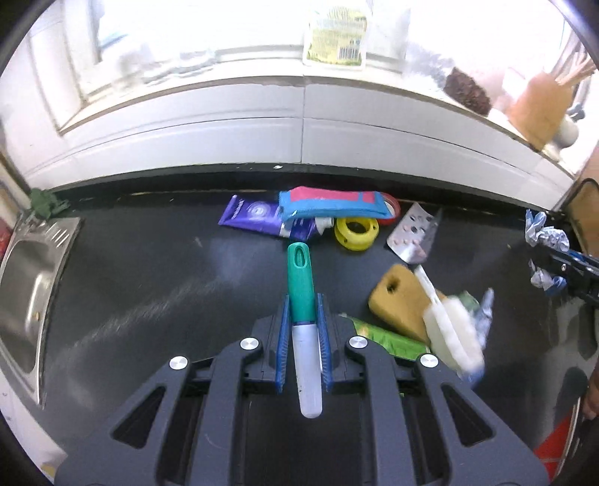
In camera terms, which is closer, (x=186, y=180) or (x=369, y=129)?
(x=369, y=129)

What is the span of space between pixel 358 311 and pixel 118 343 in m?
0.302

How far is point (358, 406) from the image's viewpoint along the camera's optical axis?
18.7 centimetres

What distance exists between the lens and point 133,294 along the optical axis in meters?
0.237

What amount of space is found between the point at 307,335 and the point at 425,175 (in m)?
0.318

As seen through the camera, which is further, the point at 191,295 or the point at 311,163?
the point at 311,163

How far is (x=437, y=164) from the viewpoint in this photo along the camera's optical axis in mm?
290

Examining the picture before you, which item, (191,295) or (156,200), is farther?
(156,200)

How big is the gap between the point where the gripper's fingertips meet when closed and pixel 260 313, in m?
0.124

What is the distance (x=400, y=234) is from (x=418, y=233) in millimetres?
32

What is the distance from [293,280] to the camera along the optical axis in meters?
0.121

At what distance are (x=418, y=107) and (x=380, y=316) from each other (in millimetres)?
252

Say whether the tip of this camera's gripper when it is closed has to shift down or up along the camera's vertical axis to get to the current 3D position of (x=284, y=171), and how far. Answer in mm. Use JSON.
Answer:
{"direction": "up", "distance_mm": 133}

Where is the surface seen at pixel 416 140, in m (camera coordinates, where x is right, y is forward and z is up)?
(0.158, 0.262, 0.139)

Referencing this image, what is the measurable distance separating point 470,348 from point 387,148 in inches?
10.34

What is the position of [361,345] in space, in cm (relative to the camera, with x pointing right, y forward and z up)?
(2.1, 7.1, -3.5)

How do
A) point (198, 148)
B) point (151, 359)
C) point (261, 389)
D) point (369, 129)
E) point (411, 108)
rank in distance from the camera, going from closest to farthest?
point (261, 389)
point (151, 359)
point (411, 108)
point (369, 129)
point (198, 148)

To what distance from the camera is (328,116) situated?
0.246 metres

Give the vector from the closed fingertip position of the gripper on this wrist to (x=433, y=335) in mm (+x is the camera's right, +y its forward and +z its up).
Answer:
(128, 50, -54)

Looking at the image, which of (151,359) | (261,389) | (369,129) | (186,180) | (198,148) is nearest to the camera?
(261,389)

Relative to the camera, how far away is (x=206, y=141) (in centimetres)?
27.5

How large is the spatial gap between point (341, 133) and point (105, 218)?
41.8 cm

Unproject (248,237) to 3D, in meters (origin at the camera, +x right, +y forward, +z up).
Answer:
(-0.067, 0.290, 0.006)

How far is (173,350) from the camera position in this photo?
0.208 meters

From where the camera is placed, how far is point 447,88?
0.214 m

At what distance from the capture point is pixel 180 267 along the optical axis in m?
0.263

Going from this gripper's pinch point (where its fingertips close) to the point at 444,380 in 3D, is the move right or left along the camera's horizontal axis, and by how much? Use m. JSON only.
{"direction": "right", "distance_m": 0.043}
